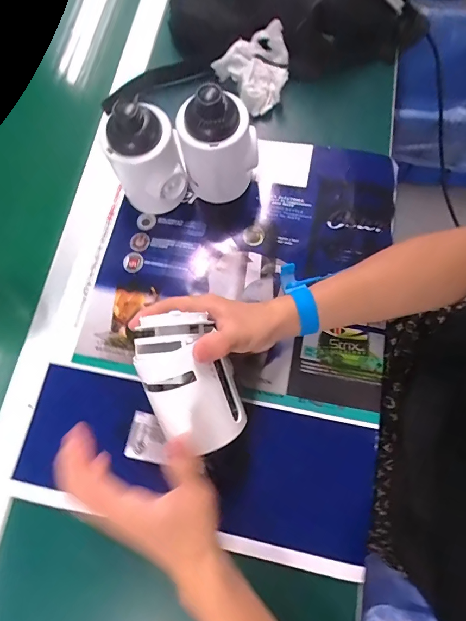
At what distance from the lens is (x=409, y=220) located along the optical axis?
1.101 m

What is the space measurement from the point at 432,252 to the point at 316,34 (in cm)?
35.1

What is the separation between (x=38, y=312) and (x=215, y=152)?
261 millimetres

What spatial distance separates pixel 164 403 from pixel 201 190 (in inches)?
9.73

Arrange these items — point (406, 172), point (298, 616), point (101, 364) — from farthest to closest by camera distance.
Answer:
1. point (406, 172)
2. point (101, 364)
3. point (298, 616)

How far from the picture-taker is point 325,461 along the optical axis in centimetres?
36.9

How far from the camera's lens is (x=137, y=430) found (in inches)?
14.86

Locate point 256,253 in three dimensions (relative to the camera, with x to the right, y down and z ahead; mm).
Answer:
(26, -65, 423)

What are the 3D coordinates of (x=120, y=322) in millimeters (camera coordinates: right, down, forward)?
(-125, 14, 411)

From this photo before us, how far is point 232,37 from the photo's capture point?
448 mm

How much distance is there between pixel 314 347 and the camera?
0.394 metres

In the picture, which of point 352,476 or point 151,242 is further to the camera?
point 151,242

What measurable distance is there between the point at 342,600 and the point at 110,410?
0.906 feet

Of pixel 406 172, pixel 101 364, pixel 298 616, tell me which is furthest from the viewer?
pixel 406 172

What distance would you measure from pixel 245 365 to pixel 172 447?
132 millimetres

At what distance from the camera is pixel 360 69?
47.6 cm

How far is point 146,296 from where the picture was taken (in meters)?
0.415

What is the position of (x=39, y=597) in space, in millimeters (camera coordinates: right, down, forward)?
(-173, 257, 330)

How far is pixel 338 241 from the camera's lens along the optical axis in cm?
42.5

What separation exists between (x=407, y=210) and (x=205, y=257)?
0.882 metres

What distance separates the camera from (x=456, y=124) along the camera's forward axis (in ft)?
2.564

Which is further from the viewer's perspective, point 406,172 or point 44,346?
point 406,172

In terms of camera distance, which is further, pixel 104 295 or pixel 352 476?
pixel 104 295
